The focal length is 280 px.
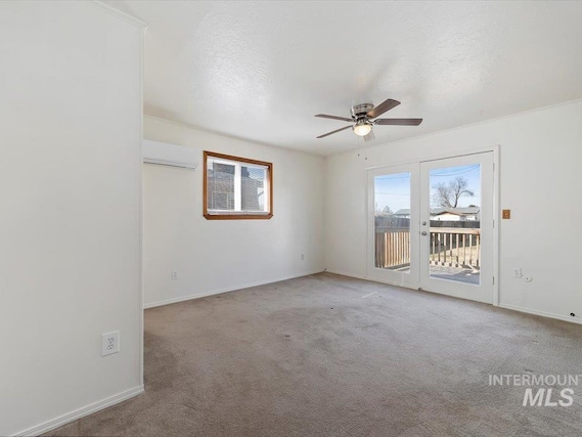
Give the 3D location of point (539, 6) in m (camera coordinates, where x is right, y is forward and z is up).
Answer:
(1.54, 1.73, 1.31)

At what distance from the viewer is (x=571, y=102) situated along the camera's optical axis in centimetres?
317

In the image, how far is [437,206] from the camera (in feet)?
14.1

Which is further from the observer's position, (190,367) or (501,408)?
(190,367)

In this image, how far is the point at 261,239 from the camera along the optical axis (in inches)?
193

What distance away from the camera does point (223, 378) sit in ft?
6.63

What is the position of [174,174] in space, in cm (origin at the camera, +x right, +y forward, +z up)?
(-163, 384, 62)

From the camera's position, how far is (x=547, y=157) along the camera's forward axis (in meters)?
3.34

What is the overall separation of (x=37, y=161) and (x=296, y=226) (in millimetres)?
4292

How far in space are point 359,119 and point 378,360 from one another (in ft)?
7.74

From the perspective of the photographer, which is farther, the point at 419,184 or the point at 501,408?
the point at 419,184

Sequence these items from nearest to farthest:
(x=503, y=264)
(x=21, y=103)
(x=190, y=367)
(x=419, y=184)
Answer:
(x=21, y=103), (x=190, y=367), (x=503, y=264), (x=419, y=184)

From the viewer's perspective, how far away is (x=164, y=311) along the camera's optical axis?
135 inches

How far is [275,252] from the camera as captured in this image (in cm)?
513

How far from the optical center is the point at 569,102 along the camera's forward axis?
3.18 metres

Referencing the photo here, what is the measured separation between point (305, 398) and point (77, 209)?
1.84 metres

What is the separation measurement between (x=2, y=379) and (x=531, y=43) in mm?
3950

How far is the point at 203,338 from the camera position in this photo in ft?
8.84

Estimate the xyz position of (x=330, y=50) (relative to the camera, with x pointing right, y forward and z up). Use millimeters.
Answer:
(312, 2170, 1317)

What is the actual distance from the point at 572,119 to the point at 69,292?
5.01 metres

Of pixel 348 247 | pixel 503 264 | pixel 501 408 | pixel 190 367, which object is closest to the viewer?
pixel 501 408

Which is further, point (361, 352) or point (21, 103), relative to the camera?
point (361, 352)

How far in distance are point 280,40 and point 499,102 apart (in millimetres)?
2723
